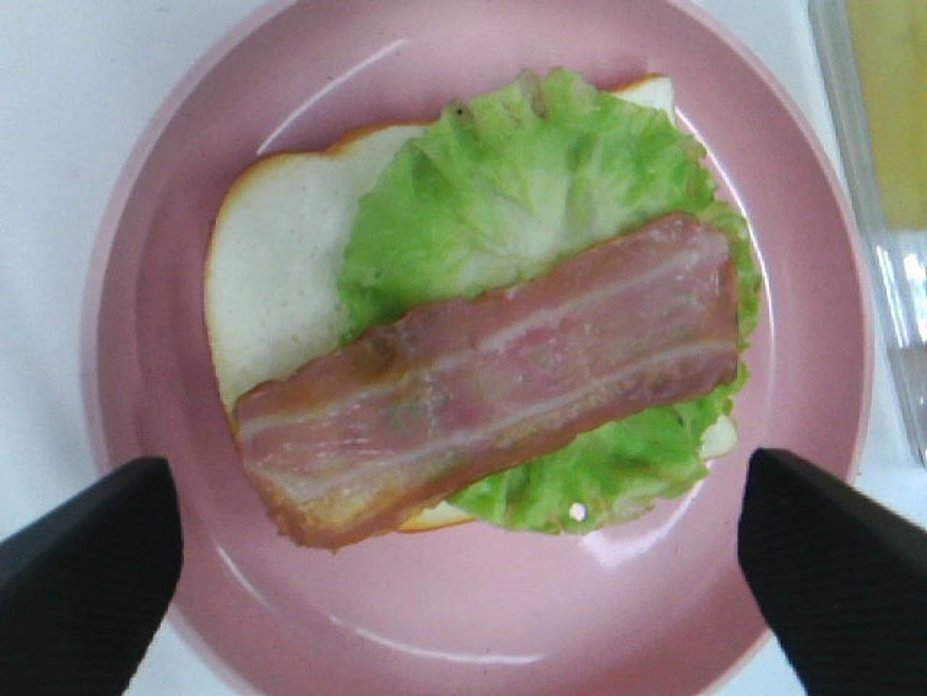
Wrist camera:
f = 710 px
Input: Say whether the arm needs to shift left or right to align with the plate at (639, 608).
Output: right
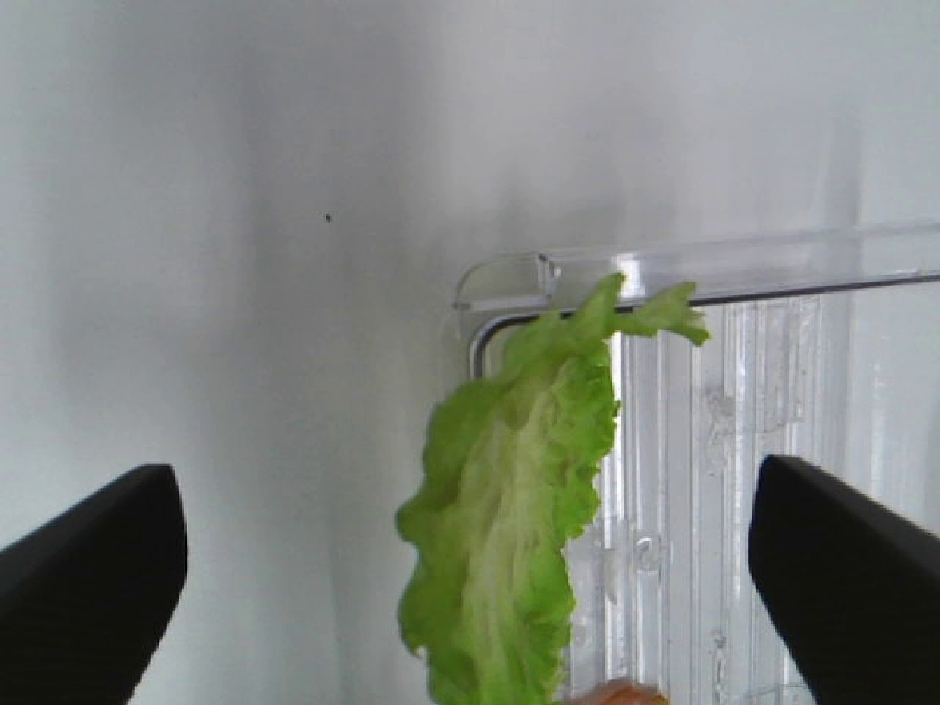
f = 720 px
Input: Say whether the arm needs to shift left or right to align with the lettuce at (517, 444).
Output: right
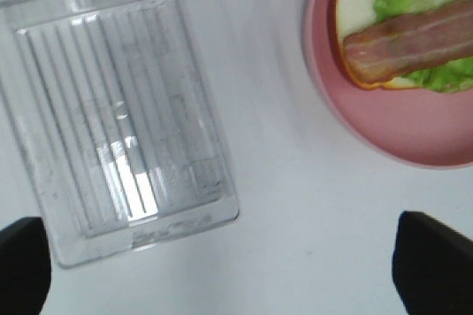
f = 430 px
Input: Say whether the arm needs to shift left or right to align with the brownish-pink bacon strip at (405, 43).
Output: right
